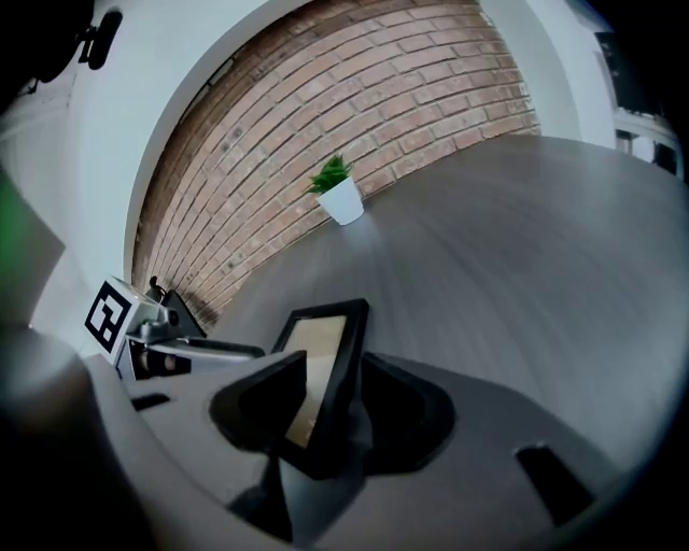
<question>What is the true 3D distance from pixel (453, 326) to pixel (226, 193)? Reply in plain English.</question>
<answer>Looks like 75.7 cm.</answer>
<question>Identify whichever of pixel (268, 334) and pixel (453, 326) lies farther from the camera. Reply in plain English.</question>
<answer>That's pixel (268, 334).</answer>
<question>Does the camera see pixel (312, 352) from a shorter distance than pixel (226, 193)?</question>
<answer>yes</answer>
